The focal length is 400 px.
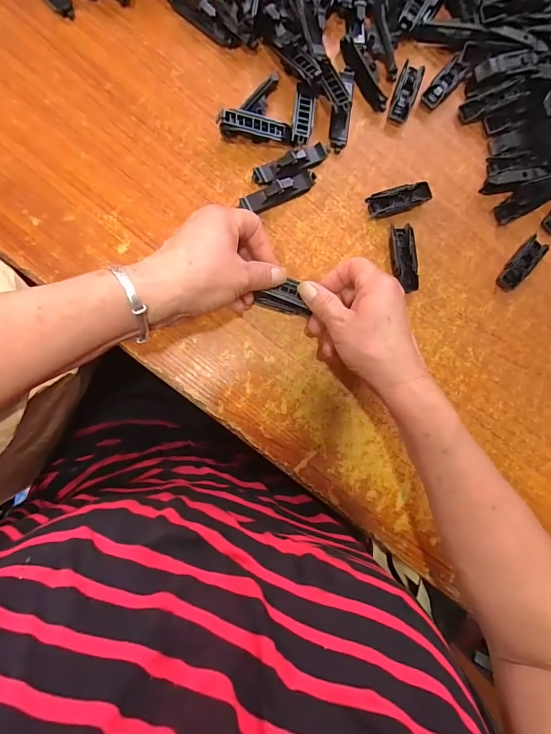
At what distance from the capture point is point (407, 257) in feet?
1.278

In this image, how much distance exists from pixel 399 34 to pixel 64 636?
55.5 cm

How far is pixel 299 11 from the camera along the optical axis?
375mm

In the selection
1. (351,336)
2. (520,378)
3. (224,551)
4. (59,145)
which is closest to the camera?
(224,551)

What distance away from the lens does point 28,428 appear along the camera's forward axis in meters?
0.346

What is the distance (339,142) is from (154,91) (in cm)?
18.3

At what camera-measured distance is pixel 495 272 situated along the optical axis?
1.354 ft

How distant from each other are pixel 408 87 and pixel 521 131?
0.133 meters

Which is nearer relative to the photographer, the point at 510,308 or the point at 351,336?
the point at 351,336

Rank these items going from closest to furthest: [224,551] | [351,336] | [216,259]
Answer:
[224,551] < [216,259] < [351,336]

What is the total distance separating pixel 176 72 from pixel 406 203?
256mm

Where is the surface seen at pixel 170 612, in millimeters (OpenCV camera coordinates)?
(-49, 115, 185)

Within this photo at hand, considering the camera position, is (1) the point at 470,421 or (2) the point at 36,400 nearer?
(2) the point at 36,400

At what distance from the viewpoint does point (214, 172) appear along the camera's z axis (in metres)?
0.382

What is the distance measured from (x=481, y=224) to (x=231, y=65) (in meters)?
0.298

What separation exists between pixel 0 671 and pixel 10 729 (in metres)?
0.020

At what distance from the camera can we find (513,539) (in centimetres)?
27.1

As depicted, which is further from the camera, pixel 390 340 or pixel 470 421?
pixel 470 421

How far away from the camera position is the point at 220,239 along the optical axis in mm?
285

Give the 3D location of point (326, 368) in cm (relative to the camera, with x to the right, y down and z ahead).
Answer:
(4.9, 0.2, 38.4)

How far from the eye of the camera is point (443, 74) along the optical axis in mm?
406

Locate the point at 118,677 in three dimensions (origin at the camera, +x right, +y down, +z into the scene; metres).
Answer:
(-0.063, 0.124, 0.158)

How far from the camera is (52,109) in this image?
1.179 ft
